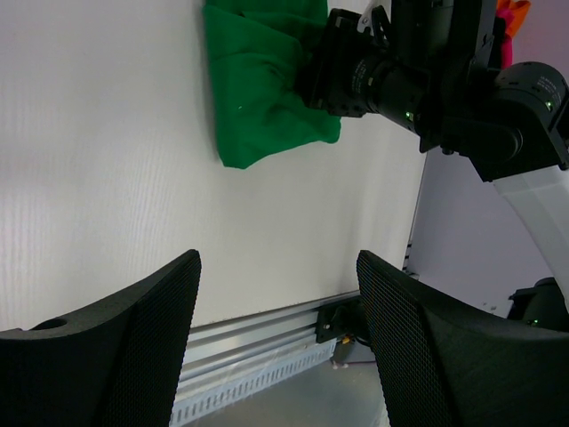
(1) Estimate depth: the point at (120, 357).
Solution: 75 mm
(2) What's the distance to the point at (141, 246) from the camera position?
Solution: 364 mm
(3) Which is further off, the point at (406, 251) or the point at (317, 172)?
Solution: The point at (406, 251)
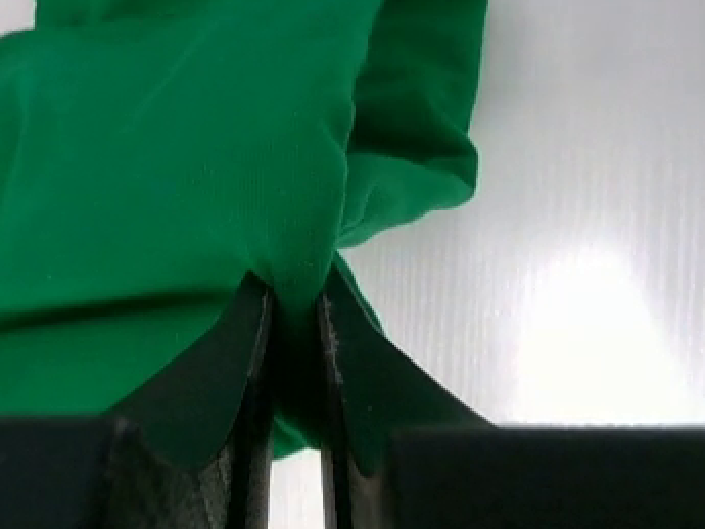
(4) Estimate depth: the point at (489, 309).
Solution: 319 mm
(5) What's the distance to the point at (391, 37) from the camera position?
Solution: 281 mm
(6) Which is further off, the point at (701, 305) or the point at (358, 368)?
Solution: The point at (701, 305)
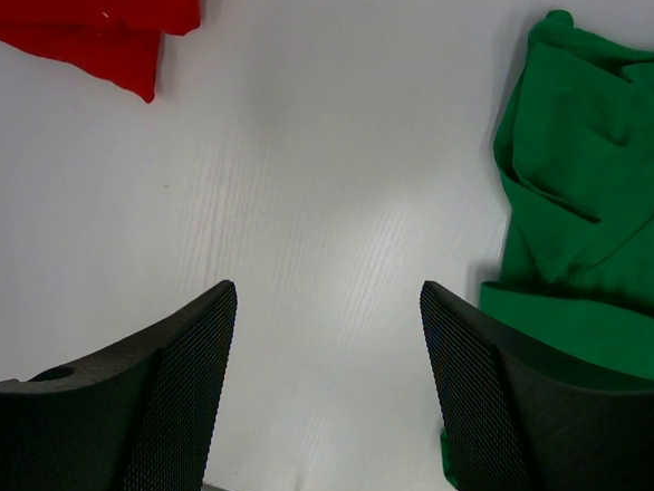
(7) Estimate depth: the point at (603, 318).
Solution: 324 mm
(8) What's the distance to the point at (569, 375) from the camera position?
Solution: 73 mm
(9) Which is further off, the point at (53, 143) or the point at (542, 227)?
Solution: The point at (53, 143)
